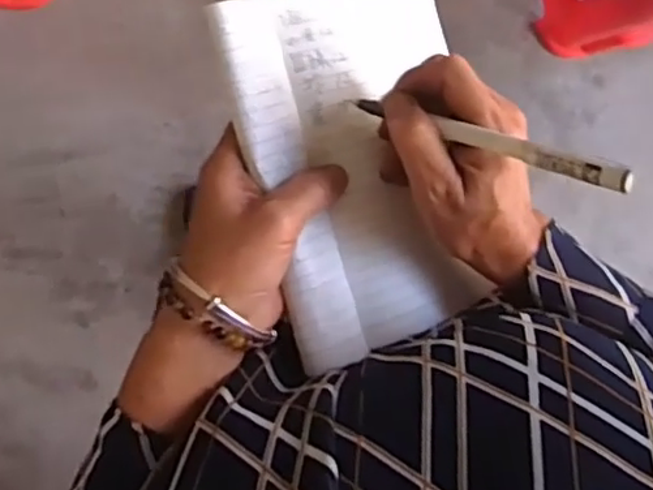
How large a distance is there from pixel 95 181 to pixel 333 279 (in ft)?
3.941

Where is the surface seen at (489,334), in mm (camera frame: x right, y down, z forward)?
(75, 40, 355)

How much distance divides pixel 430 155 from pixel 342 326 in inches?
4.11

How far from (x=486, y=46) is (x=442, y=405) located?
1.207 metres

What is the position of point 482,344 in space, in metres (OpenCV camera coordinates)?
(0.071, 0.045, 0.351)

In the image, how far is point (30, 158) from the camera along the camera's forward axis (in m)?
1.535

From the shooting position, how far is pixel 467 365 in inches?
13.44

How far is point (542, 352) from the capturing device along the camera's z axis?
0.337m

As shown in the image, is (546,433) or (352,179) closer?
(546,433)

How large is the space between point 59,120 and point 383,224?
122.7 centimetres

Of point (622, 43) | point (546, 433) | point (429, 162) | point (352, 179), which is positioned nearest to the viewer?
point (546, 433)

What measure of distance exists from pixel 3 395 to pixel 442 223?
1.532 m

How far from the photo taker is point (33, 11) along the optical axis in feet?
4.535

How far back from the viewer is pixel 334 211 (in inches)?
16.18

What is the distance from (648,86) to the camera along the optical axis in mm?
1355

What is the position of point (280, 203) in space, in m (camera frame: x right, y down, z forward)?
(-0.022, -0.020, 0.370)

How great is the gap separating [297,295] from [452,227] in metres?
0.087

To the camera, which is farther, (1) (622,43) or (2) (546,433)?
(1) (622,43)

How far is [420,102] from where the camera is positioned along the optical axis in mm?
370

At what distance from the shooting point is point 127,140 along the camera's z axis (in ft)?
4.930

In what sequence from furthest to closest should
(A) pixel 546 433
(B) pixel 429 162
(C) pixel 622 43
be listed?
(C) pixel 622 43 → (B) pixel 429 162 → (A) pixel 546 433

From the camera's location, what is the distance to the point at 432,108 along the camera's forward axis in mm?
368

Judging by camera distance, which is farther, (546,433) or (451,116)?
(451,116)
